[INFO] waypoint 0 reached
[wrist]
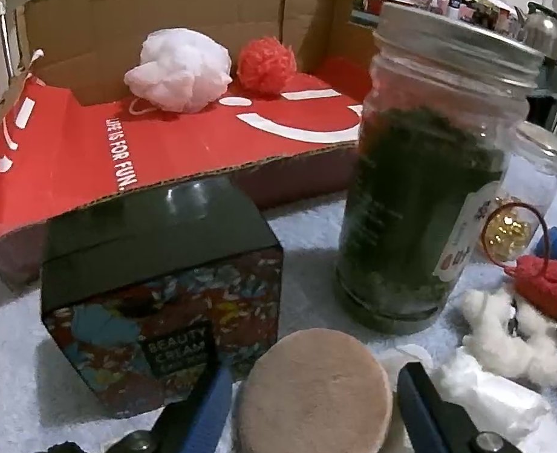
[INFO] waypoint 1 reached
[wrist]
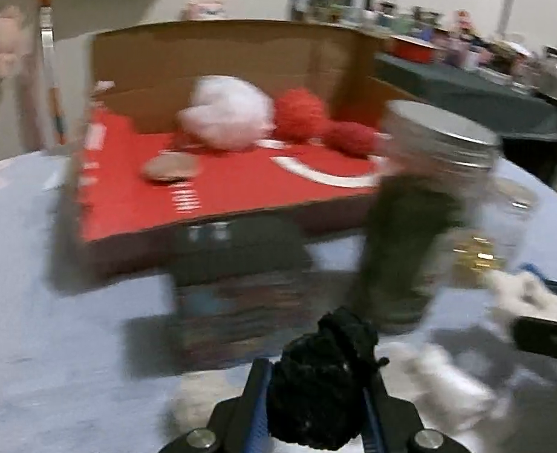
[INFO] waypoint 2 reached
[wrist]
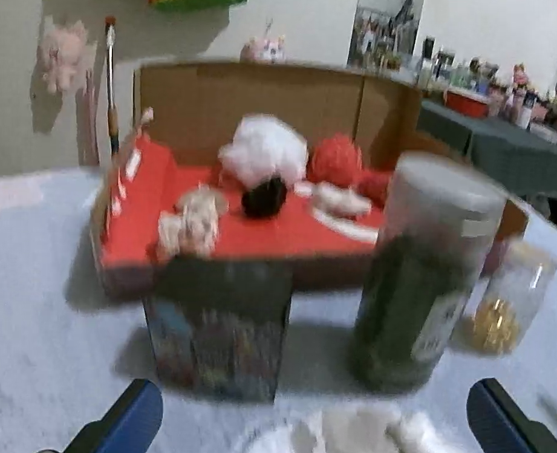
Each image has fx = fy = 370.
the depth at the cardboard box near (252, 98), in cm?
About 44 cm.
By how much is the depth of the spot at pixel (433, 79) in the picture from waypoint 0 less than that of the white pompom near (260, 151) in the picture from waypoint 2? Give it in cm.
30 cm.
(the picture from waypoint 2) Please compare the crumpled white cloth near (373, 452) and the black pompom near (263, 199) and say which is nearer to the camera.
The crumpled white cloth.
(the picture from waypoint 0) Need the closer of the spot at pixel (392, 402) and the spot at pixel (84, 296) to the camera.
The spot at pixel (84, 296).
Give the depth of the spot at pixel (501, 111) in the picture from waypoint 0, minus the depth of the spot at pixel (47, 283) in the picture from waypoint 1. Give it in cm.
-13 cm.
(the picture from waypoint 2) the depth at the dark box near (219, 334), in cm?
About 16 cm.
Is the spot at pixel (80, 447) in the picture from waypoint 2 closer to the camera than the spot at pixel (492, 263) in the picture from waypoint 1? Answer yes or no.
Yes.
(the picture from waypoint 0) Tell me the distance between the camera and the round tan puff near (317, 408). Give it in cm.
About 10 cm.
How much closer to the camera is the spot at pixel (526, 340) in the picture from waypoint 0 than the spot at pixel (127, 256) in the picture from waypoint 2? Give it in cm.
11 cm.
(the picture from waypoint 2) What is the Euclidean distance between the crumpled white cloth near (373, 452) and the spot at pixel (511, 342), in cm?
About 14 cm.
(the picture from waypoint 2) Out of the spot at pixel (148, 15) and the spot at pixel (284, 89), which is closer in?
The spot at pixel (284, 89).
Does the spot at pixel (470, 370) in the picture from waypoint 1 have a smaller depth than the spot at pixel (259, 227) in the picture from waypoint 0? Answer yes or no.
No.
